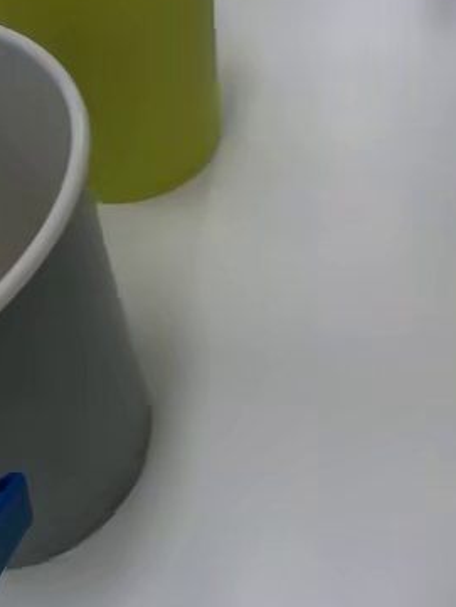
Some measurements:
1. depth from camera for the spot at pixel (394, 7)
About 65.0cm.
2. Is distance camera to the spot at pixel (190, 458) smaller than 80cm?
Yes.
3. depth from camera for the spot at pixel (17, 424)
About 26.0cm.
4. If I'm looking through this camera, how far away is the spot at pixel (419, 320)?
About 44.2cm.
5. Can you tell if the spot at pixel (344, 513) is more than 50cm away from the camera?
No.
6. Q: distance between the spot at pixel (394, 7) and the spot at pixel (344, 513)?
About 51.1cm.
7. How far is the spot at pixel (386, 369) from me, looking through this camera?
About 42.4cm.
